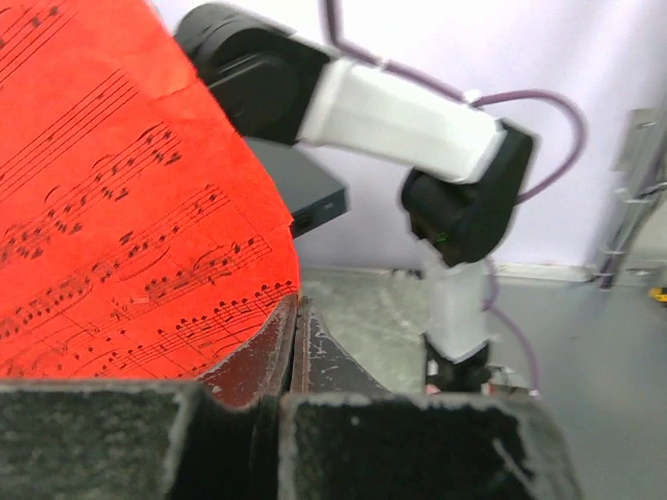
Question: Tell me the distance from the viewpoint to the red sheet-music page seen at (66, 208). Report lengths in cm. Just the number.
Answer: 14.3

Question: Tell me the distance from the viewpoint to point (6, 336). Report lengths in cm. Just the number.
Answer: 15.8

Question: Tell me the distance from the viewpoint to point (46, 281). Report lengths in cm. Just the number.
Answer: 15.1

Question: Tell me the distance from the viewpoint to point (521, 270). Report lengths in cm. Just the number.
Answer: 87.4

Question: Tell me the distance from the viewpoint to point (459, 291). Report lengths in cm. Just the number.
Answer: 48.0

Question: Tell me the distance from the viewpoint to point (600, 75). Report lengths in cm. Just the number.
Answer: 64.0

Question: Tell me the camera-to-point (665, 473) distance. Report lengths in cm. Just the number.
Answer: 59.0

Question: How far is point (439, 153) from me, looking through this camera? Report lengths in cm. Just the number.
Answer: 33.9

